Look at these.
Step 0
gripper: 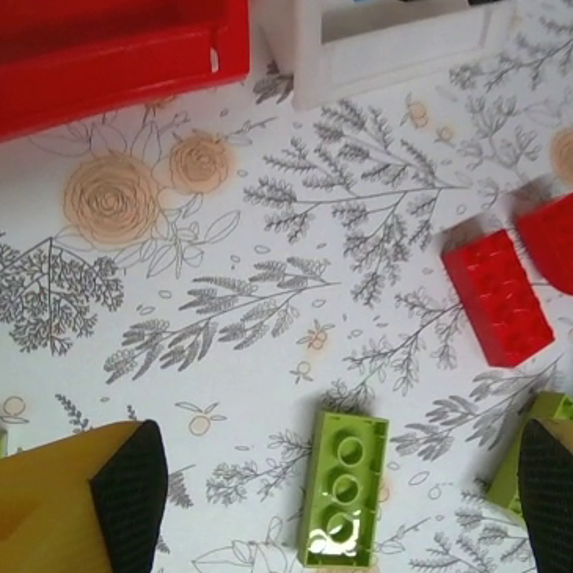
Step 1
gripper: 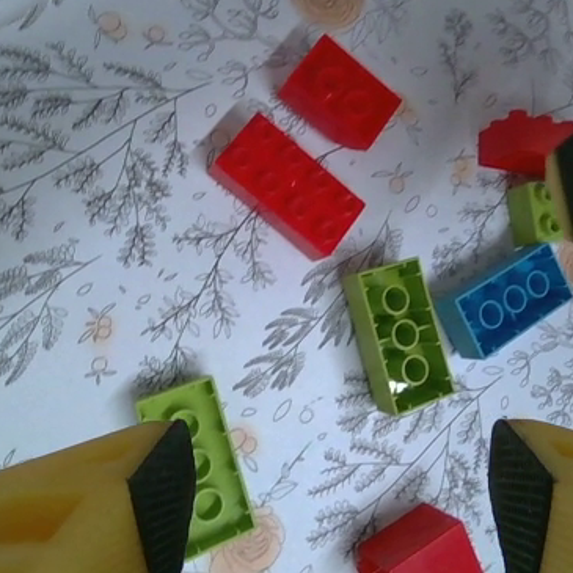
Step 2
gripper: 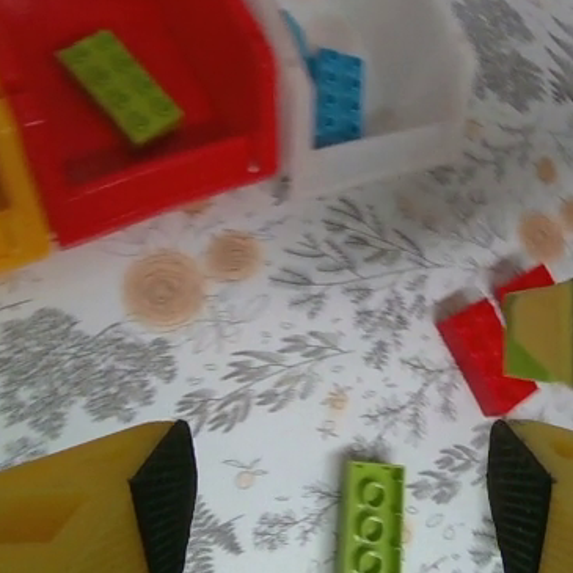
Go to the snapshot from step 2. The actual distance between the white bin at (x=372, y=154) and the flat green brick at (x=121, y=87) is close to 14.1 centimeters.
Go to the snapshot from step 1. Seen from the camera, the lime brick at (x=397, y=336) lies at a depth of 27.9 centimeters.
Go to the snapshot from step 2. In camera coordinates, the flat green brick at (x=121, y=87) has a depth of 32.3 centimeters.
